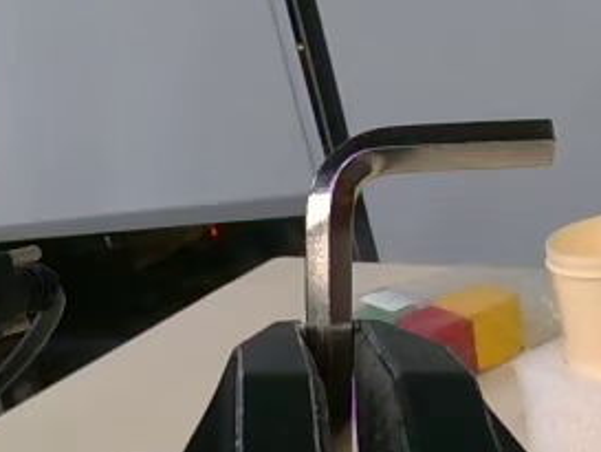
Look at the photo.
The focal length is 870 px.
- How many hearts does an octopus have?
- An octopus has three hearts.
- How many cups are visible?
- There is one cup.
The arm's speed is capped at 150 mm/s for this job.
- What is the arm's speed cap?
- 150 mm/s
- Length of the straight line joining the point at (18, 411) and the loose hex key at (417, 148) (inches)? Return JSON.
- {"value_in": 25.7}
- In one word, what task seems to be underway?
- Grasping
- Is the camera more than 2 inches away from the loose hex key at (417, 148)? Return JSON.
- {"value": true}
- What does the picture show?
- A gripper holds an L-shaped metal tool above a pale table, with colored blocks and a pale cup behind it.
